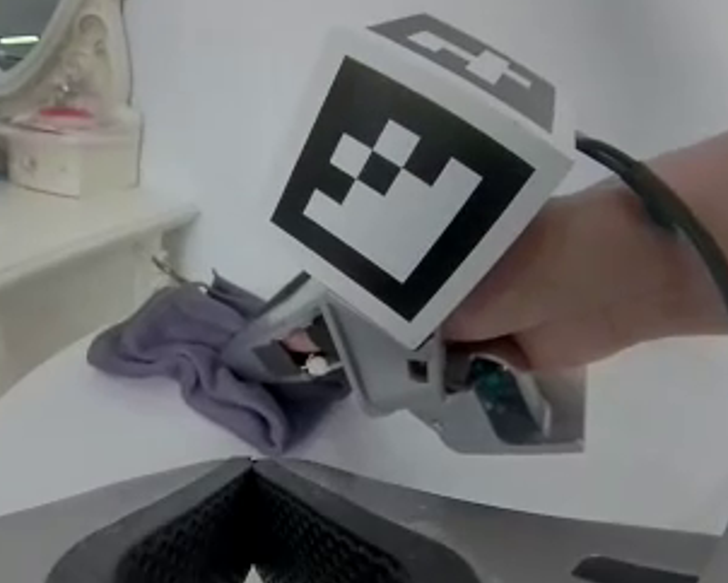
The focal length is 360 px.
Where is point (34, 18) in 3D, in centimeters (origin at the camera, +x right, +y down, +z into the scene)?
(-56.5, -53.0, 39.0)

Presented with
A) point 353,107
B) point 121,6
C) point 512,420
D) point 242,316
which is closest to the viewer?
point 353,107

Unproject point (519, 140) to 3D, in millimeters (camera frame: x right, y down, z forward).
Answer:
(43, -39, 95)

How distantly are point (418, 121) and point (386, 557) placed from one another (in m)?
0.102

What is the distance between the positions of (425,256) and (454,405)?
0.252 ft

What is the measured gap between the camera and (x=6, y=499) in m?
0.089

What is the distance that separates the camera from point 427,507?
0.227 ft

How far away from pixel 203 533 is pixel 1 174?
65.8cm

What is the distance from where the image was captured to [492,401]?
0.518ft

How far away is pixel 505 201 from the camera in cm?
10.3

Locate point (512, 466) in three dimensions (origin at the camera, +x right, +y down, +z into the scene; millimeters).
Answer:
(99, 109, 228)

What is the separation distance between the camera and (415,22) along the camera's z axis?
0.117 metres

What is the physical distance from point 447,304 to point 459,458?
14.6 centimetres

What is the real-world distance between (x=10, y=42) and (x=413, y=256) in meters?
0.891

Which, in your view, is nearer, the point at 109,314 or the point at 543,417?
the point at 543,417

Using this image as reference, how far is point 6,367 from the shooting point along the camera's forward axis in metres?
0.234

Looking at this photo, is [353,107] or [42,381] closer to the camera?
[353,107]

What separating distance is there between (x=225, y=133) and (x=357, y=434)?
468 millimetres

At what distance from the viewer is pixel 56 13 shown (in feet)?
1.170

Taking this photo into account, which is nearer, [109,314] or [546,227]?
[546,227]

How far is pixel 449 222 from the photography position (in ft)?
0.360

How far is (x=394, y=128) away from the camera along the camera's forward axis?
102mm

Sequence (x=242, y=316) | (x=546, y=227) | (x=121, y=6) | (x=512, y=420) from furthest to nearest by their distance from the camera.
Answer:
(x=121, y=6) > (x=242, y=316) > (x=512, y=420) > (x=546, y=227)
